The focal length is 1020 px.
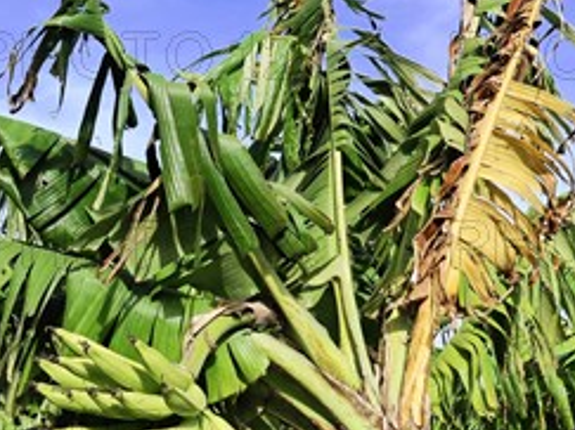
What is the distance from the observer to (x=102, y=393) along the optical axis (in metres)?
2.97

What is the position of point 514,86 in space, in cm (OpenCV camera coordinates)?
(87, -49, 408)

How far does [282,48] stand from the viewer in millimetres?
4013

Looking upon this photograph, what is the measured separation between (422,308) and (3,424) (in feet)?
16.8

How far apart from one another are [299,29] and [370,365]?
5.31 feet

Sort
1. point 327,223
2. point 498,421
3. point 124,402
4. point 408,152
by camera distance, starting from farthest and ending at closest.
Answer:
point 498,421 → point 408,152 → point 327,223 → point 124,402

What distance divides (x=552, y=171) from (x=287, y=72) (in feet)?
3.58

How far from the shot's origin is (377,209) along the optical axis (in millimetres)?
4538

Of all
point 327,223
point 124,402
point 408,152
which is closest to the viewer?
point 124,402

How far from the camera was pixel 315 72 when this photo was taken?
4479 mm

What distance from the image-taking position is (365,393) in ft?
12.1

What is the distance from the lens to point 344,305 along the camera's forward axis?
395 centimetres

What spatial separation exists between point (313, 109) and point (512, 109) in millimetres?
896

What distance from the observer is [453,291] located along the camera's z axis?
3.91m

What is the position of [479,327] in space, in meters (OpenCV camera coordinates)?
(0.93, 0.55, 5.01)

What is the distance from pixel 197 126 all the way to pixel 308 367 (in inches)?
39.9

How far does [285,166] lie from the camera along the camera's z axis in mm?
4665

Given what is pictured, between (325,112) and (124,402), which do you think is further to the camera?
(325,112)

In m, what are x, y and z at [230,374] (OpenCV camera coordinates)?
(-0.19, 0.54, 3.41)

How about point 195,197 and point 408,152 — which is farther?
point 408,152

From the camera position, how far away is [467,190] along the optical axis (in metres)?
3.95

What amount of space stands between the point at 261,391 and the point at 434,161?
3.84ft

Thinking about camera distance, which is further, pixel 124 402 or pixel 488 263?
pixel 488 263
